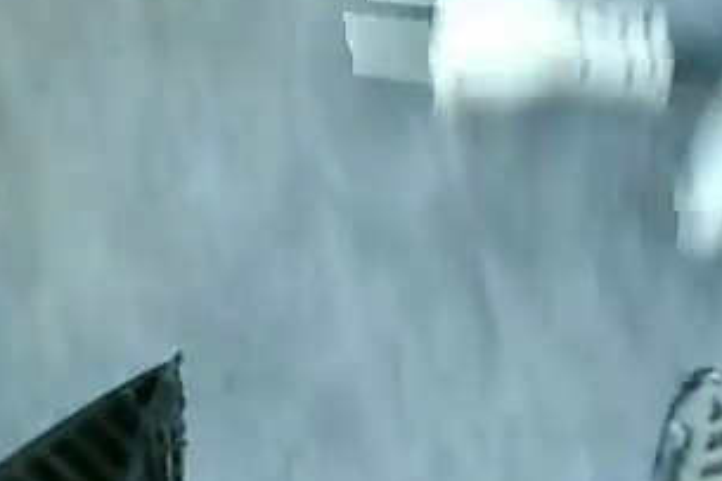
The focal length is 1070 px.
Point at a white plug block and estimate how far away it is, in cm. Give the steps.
Position in the image: (514, 41)
Endpoints: (434, 18), (664, 18)
Size in the image = 664 − 434 = 230 px
Real size ≈ 3.9 cm
Distance = focal length × real size / size in the image = 1070 × 3.9 / 230 = 18.1 cm
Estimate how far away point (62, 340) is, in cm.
22.5
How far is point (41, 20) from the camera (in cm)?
21.2
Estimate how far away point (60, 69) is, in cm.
21.3
